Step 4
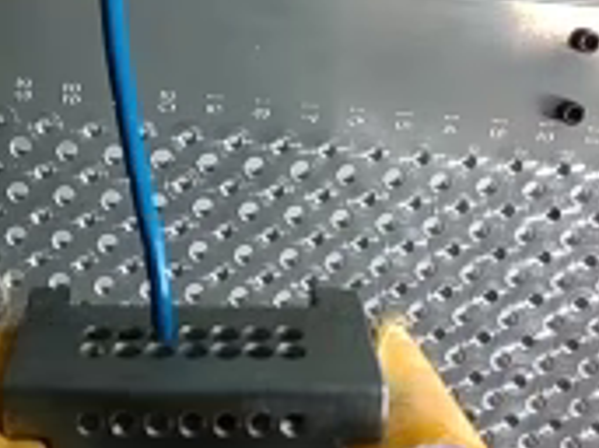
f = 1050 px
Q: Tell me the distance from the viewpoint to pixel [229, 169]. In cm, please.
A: 44.7 centimeters
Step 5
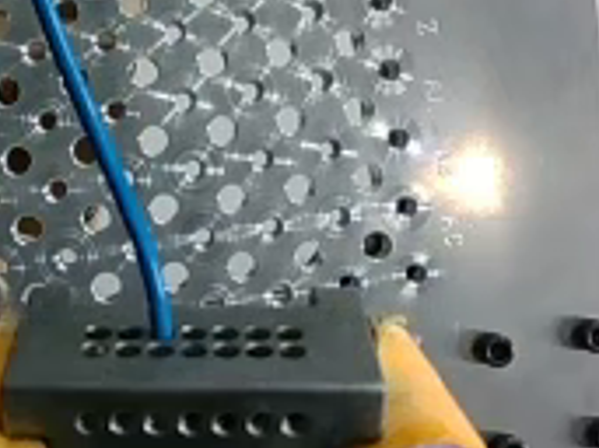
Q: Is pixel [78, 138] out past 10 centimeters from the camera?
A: yes
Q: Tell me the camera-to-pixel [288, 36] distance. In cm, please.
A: 30.3 centimeters
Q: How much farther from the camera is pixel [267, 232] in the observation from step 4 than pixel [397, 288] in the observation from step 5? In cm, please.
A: 14.7 centimeters
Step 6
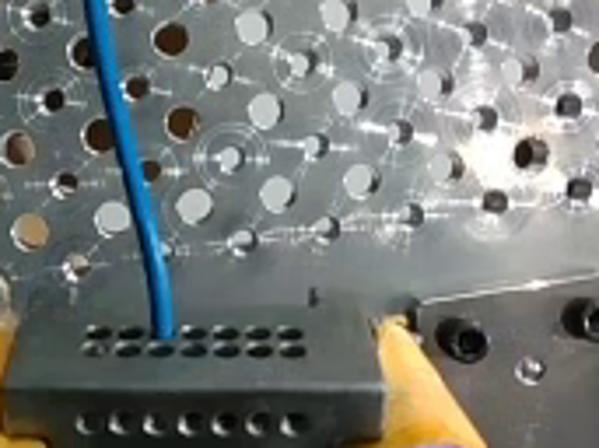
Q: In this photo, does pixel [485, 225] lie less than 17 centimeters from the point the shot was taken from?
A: no
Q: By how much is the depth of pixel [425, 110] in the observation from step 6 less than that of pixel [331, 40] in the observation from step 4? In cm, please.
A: 18.2 centimeters
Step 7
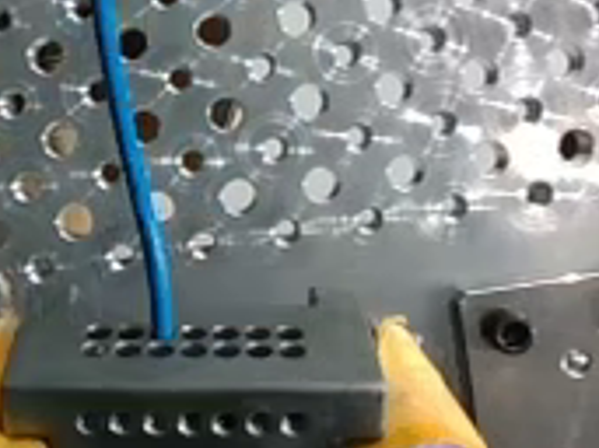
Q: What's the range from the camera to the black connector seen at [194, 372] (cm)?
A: 11.1 centimeters
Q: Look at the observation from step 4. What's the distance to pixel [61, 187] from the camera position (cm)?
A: 44.2 centimeters
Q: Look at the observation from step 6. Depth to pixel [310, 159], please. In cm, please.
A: 25.1 centimeters
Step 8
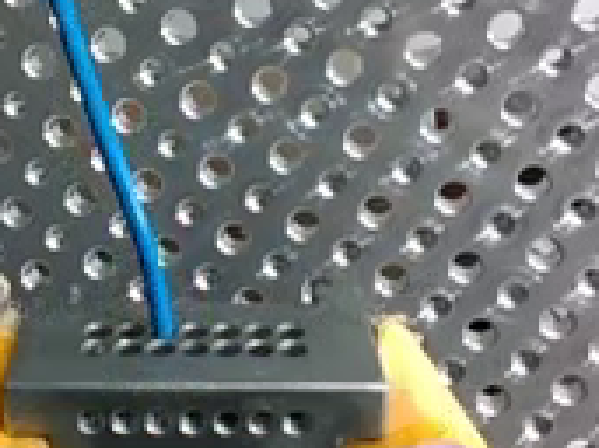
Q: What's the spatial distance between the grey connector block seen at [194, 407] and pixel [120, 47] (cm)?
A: 18.4 centimeters
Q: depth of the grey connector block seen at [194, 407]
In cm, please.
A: 11.1 centimeters
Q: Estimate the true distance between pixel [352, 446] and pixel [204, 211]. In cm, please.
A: 18.1 centimeters
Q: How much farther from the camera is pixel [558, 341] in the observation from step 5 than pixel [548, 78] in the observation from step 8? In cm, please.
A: 5.0 centimeters
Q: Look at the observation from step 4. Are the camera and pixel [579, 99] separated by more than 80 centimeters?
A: no
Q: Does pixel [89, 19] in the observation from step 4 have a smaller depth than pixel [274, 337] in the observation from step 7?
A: no
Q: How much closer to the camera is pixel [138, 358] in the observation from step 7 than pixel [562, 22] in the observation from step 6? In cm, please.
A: 14.3 centimeters
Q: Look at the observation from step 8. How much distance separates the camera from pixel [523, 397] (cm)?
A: 30.2 centimeters
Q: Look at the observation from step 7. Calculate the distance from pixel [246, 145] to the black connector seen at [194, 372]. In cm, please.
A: 14.3 centimeters
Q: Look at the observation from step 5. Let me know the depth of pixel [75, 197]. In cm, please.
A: 29.6 centimeters
